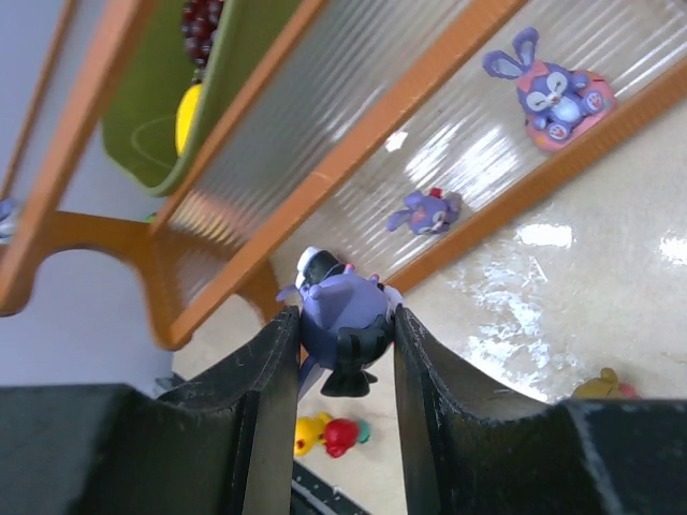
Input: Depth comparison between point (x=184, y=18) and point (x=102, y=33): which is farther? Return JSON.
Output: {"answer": "point (x=184, y=18)"}
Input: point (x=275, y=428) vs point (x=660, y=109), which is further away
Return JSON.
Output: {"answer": "point (x=660, y=109)"}
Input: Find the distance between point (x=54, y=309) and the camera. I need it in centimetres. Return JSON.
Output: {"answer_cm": 62.2}
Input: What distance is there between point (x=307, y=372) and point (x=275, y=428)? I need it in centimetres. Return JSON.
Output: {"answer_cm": 4.5}
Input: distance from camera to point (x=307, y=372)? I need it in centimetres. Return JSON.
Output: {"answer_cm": 13.6}
